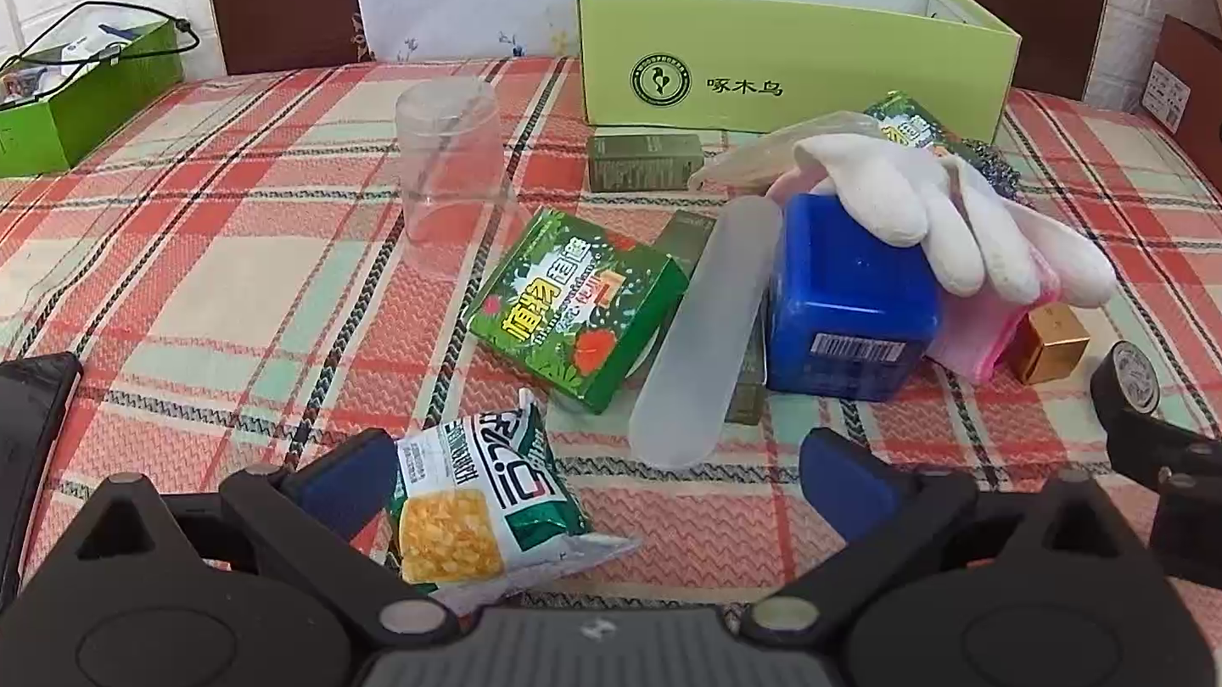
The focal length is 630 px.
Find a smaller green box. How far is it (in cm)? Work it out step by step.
Pixel: (575, 300)
Endpoints: (528, 370), (620, 234)
Apparent size = √((620 - 528)² + (370 - 234)²) = 164 px
Real size ≈ 6.1 cm
Distance from the camera = focal length · real size / apparent size = 630 · 6.1 / 164 = 23.4 cm
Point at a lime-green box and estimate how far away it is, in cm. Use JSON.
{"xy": [708, 36], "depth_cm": 34.3}
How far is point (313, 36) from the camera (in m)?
0.514
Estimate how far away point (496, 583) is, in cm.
15.4
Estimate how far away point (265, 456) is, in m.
0.207
